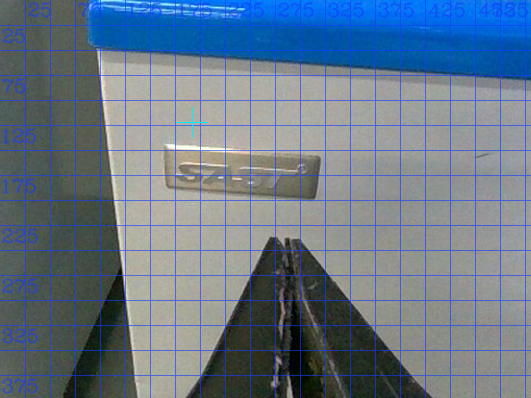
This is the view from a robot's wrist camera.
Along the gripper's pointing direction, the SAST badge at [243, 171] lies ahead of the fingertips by 0.143 m.
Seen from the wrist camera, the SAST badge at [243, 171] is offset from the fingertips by 0.003 m to the left.
